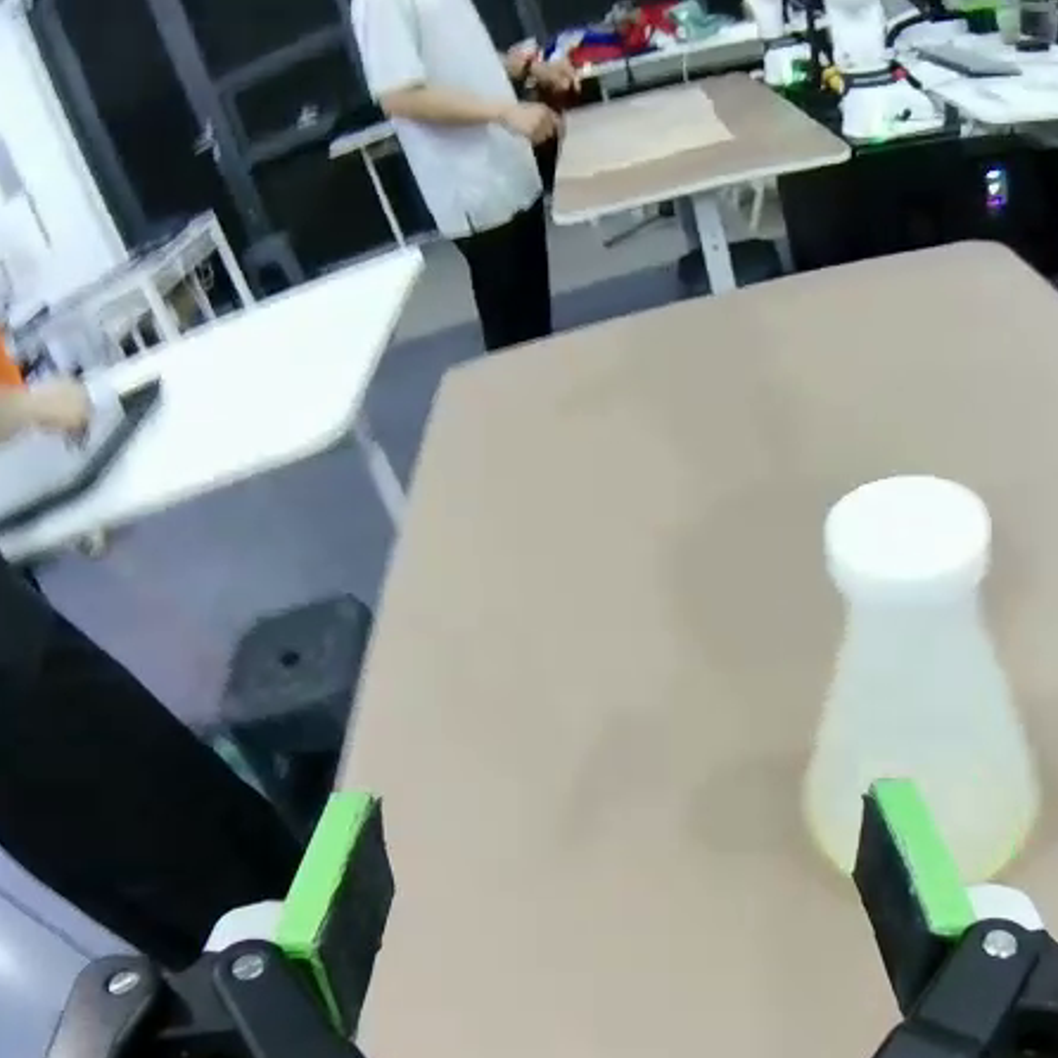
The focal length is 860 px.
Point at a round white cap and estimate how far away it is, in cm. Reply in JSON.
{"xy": [907, 537], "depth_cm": 25.5}
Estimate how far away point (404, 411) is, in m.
2.985
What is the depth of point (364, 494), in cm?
271.0
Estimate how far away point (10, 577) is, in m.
0.713
